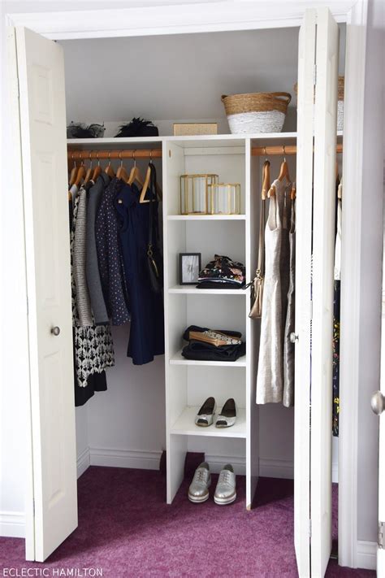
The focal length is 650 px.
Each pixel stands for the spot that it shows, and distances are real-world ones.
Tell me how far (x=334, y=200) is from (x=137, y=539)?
1751 mm

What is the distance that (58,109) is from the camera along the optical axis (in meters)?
2.74

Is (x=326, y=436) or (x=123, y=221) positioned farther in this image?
(x=123, y=221)

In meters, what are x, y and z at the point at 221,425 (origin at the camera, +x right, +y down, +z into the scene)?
(0.15, 0.71, 3.35)

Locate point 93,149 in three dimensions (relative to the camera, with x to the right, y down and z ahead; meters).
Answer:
(-0.55, -0.77, 3.57)

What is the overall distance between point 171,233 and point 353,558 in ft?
5.62

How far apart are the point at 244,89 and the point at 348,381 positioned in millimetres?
1751

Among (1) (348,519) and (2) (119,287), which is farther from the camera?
(2) (119,287)

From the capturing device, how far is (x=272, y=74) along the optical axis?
3459 mm

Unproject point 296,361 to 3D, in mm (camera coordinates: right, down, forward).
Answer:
(414, 286, 2557)

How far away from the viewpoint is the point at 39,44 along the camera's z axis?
2.57 meters

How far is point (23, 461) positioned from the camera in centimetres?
292

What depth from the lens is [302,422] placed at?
2416mm

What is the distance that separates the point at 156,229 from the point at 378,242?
1.31 m

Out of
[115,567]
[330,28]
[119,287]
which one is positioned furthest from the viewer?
[119,287]

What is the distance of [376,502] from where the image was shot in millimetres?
2639

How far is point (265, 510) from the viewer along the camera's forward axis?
10.7 feet

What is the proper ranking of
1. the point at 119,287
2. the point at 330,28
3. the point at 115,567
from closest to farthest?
the point at 330,28 < the point at 115,567 < the point at 119,287

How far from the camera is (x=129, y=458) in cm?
384

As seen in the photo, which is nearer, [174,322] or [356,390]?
[356,390]

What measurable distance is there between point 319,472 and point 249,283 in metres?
1.10

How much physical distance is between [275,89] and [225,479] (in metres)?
2.11

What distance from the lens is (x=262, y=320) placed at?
10.2ft
